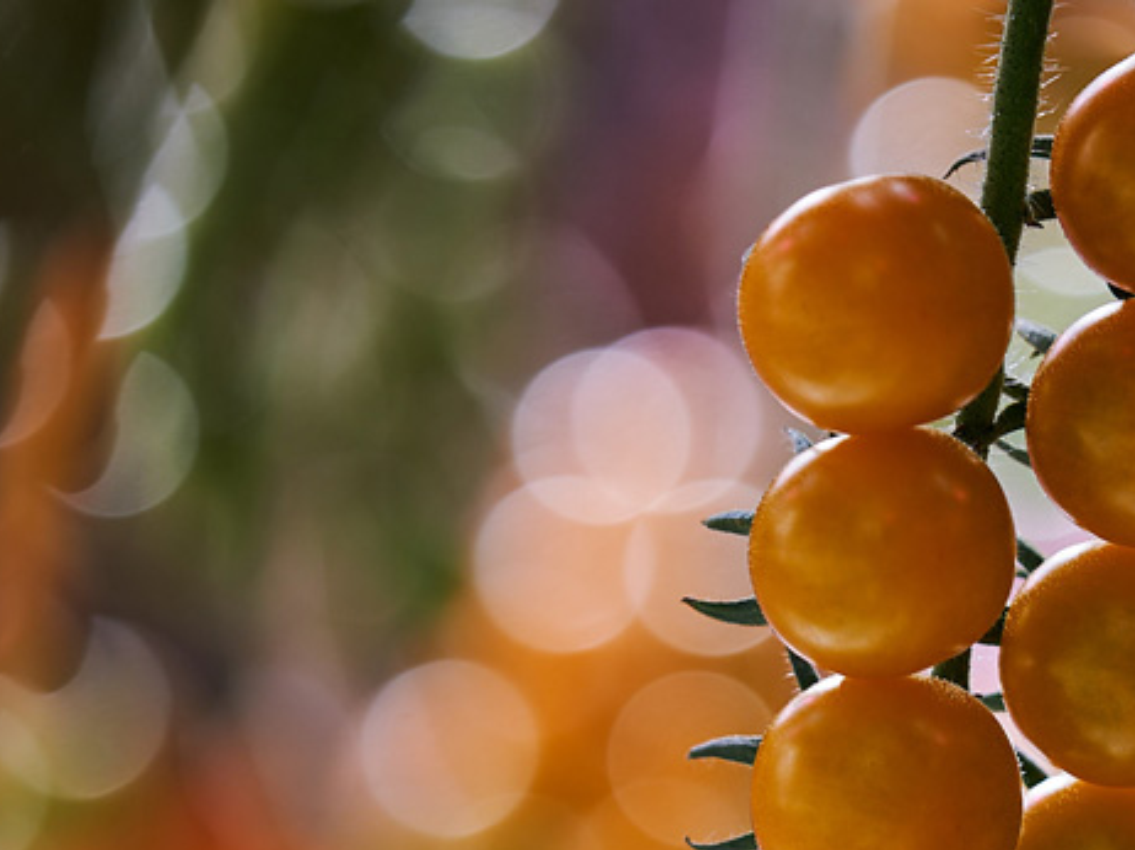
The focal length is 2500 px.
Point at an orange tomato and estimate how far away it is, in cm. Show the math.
Location: (883, 551)
Opposite edges: (752, 580), (1010, 524)
Apparent size = √((1010 - 752)² + (580 - 524)²) = 264 px
Physical size ≈ 2.5 cm
Depth = focal length × physical size / apparent size = 2500 × 2.5 / 264 = 23.7 cm
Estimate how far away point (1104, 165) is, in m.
0.243
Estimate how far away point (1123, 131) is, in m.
0.242
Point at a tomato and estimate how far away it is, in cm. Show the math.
Location: (878, 303)
Opposite edges: (743, 342), (1008, 266)
Apparent size = √((1008 - 743)² + (342 - 266)²) = 276 px
Physical size ≈ 2.6 cm
Depth = focal length × physical size / apparent size = 2500 × 2.6 / 276 = 23.6 cm
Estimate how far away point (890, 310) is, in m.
0.232
